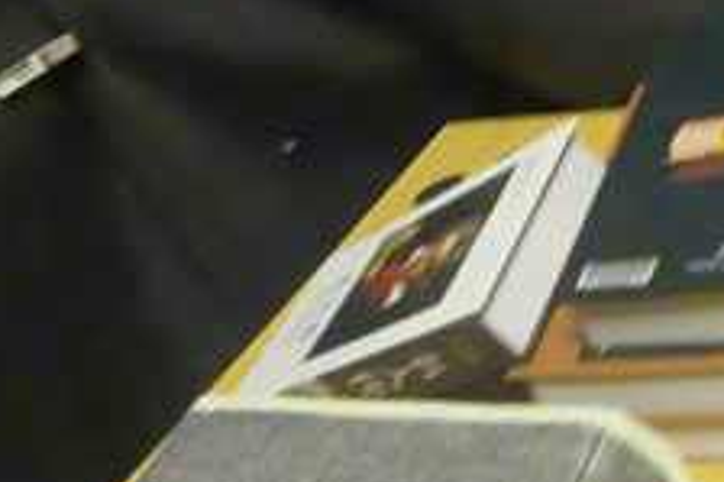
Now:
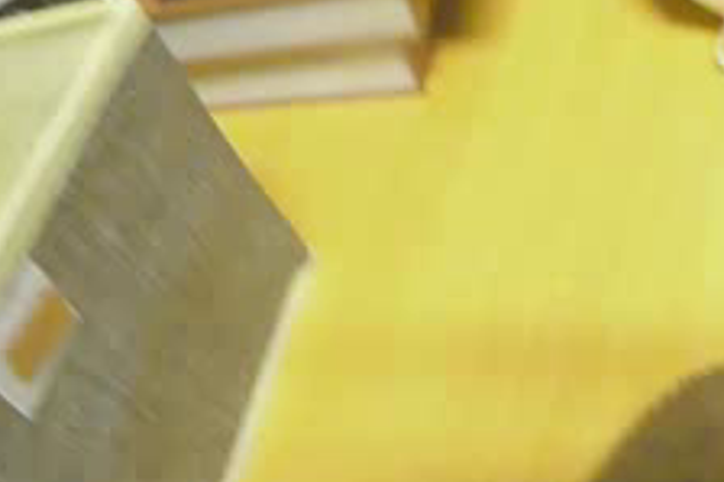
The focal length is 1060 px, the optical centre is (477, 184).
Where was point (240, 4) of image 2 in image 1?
[674, 371]
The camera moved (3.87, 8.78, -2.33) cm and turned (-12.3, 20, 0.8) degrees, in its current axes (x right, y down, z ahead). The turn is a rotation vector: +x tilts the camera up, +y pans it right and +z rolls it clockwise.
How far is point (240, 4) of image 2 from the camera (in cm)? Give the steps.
Match in image 1: (674, 371)
Lens distortion: too large to triangulate
Estimated depth ≈ 47.8 cm
